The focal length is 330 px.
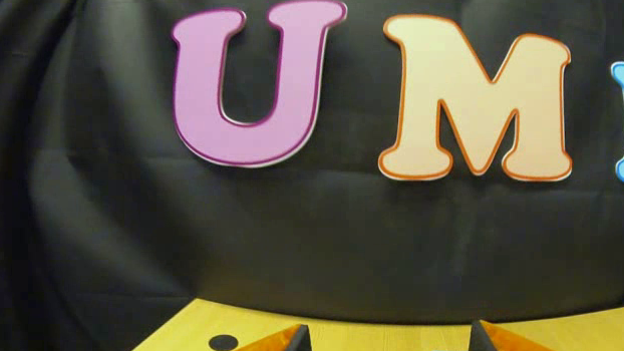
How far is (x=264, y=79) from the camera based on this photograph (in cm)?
47.9

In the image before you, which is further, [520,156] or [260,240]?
[260,240]

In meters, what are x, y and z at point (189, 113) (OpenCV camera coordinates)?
(-0.212, -0.116, 0.506)

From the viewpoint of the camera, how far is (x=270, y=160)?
49.1 cm

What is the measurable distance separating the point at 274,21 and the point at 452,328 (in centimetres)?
67.0

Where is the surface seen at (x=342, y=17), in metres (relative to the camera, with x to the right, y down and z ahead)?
(0.031, -0.275, 0.439)

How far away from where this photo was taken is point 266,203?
0.507m

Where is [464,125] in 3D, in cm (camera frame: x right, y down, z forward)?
(22.0, -8.6, 42.7)

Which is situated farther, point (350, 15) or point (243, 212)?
point (243, 212)

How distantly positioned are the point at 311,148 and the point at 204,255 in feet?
0.977

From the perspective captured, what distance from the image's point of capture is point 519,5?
397 millimetres

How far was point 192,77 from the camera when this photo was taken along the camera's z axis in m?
0.496

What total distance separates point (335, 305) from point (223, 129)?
386 millimetres

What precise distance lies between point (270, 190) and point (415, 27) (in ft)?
1.190

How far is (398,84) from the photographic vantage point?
17.36 inches

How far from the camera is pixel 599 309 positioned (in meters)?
0.412

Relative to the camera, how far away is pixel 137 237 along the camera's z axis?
0.569 metres

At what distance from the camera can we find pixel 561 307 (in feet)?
1.410

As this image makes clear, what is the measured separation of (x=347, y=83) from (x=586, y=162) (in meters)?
0.414

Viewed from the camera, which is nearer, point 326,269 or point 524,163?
point 524,163

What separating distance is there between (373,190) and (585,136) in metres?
0.369
